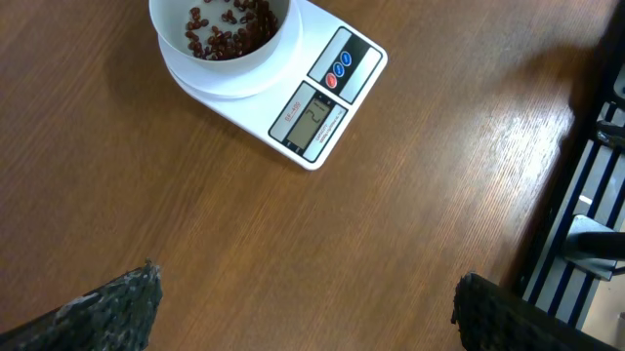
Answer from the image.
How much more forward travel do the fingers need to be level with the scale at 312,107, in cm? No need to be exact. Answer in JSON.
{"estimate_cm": 25}
